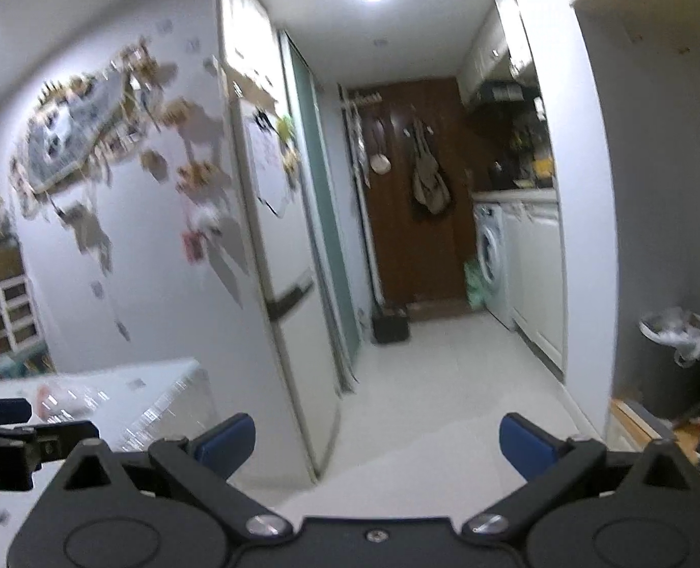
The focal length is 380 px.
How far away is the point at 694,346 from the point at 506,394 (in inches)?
40.91

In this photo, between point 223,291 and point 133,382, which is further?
point 223,291

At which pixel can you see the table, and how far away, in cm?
(169, 377), 53.7 cm

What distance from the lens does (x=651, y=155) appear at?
2.612 ft

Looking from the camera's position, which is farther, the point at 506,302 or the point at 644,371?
the point at 506,302

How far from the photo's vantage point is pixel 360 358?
7.996ft

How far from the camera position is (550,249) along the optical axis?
4.875 feet

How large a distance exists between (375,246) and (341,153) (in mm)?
831

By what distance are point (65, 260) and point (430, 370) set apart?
191.9 centimetres

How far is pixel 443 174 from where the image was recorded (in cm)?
301.8

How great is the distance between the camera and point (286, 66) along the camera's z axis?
168.5 cm

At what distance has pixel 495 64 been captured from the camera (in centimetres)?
183.4

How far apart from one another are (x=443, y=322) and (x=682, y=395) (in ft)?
6.884

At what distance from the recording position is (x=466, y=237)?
3.080 m

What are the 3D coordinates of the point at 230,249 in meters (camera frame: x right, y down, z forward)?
(-0.365, -0.110, 1.122)

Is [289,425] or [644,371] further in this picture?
[289,425]

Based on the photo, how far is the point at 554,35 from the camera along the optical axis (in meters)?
0.938

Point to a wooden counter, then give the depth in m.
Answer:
(642,423), 0.804 m

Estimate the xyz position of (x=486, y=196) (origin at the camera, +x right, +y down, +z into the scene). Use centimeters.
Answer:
(91.7, -61.7, 242.1)
